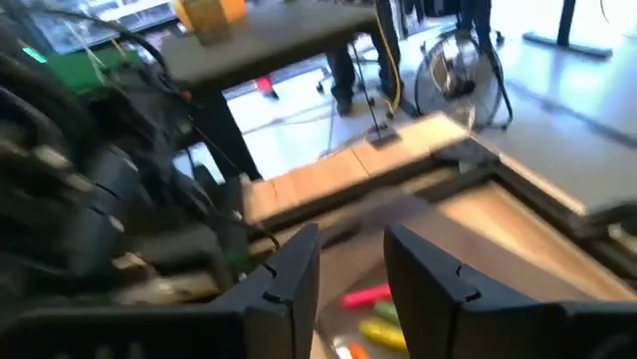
### How much should the claw move across and up or down to aim at the yellow marker at (383, 333)? In cm, please.
Right 3.7cm; down 14.9cm.

### What about the pink marker at (365, 297), within 10cm of the jaw tips? (yes/no)
No.

